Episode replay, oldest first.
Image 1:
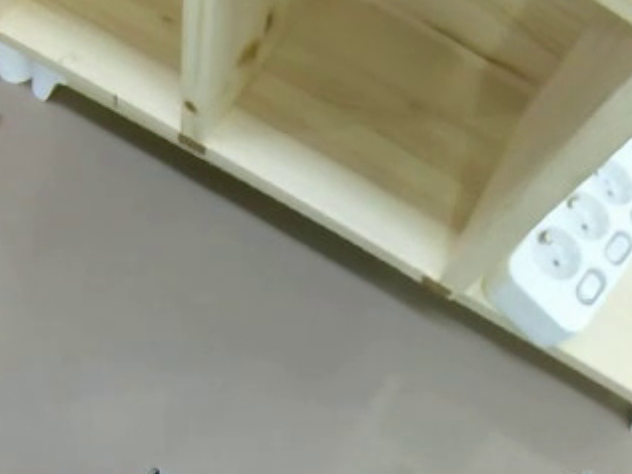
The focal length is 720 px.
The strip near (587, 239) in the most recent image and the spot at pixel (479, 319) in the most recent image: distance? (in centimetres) 10.8
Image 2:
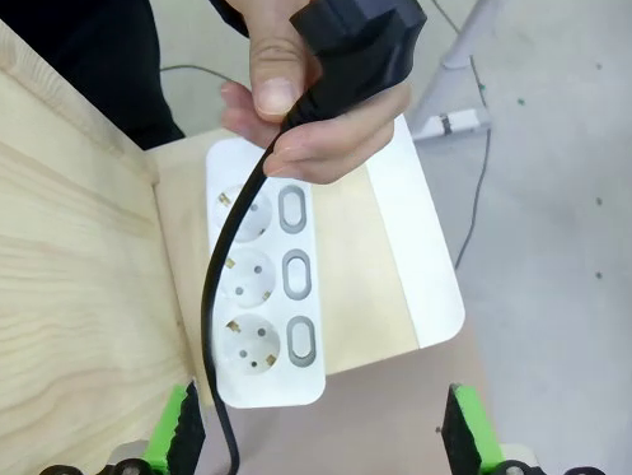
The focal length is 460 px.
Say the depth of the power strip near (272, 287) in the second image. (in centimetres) 28.7
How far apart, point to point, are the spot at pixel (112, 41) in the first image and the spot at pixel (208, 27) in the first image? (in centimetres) 15.4
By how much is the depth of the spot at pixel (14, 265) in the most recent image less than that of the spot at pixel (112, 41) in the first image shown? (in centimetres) 37.0
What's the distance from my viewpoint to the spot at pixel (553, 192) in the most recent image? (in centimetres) 136.0
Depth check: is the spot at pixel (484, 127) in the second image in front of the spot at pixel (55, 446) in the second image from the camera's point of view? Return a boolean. False
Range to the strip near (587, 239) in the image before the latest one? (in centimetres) 47.8
